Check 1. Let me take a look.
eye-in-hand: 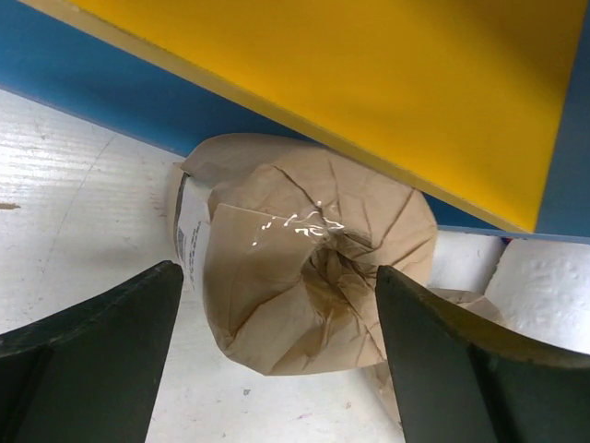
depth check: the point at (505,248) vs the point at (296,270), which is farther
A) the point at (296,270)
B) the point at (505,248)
B

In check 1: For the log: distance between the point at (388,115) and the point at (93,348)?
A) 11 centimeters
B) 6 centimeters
A

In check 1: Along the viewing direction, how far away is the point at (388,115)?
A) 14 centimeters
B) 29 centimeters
A

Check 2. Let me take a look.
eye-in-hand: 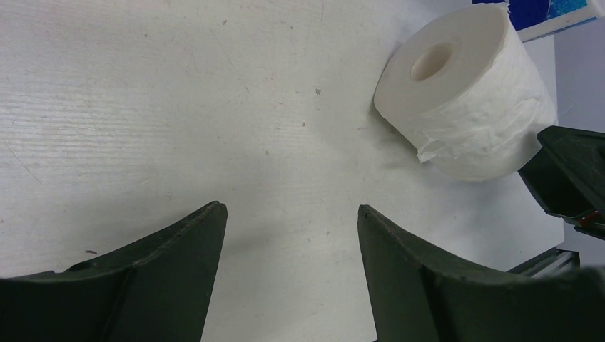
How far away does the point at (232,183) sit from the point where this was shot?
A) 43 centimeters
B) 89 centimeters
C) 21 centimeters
C

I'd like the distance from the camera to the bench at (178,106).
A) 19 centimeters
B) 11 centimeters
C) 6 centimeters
A

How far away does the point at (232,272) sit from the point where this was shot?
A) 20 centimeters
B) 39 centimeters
A

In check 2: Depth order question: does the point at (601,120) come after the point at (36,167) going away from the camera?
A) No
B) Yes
B

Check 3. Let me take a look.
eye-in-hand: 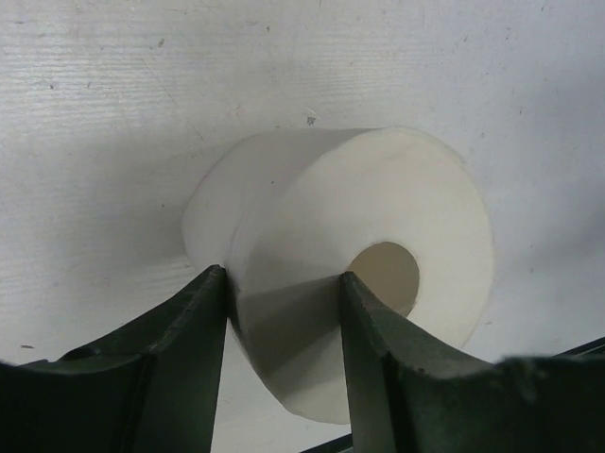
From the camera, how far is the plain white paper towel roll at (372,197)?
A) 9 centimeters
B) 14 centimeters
B

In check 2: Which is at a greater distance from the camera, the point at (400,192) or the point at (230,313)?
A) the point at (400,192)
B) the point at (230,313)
A

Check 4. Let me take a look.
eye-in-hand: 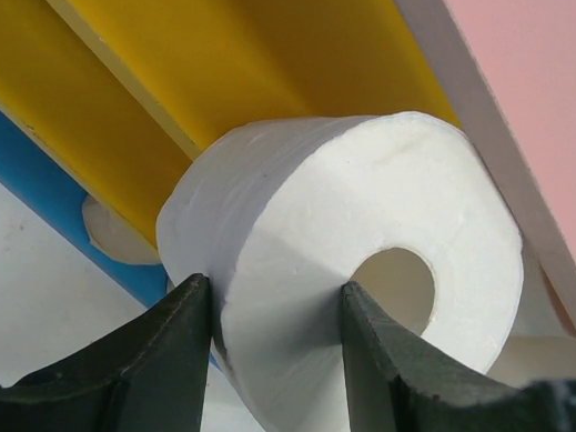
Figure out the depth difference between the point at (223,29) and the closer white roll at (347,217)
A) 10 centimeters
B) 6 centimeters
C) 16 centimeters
A

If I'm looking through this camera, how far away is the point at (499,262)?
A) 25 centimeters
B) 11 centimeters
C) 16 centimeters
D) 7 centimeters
C

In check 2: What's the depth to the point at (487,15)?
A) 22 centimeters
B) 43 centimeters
A

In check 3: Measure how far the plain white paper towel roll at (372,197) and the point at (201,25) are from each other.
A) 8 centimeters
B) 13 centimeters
B

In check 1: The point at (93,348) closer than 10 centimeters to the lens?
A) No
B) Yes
B

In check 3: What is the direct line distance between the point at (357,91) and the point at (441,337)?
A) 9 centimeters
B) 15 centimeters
B

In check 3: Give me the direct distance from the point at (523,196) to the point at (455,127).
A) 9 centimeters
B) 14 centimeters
A

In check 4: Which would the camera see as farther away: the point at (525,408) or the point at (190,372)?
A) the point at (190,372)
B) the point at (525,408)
A

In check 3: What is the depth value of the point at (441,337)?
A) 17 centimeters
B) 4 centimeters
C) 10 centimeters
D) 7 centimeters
A

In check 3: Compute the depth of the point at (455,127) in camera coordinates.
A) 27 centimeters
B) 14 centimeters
A

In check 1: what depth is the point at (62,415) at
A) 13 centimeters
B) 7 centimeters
B

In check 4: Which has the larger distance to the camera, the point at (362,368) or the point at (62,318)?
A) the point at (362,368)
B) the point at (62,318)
B

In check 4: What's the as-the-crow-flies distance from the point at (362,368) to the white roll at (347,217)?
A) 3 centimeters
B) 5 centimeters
B

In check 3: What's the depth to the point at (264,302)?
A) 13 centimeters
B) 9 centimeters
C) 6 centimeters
A

